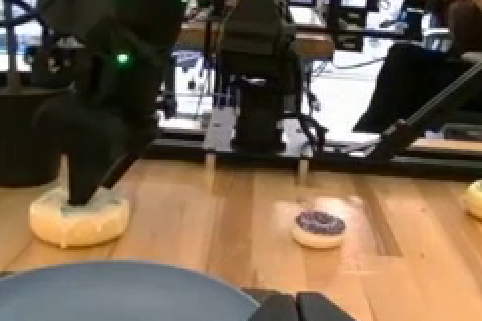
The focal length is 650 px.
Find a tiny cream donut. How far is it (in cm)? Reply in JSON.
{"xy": [70, 226], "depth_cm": 51.8}
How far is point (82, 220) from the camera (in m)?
0.521
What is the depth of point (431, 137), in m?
0.871
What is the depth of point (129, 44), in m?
0.472
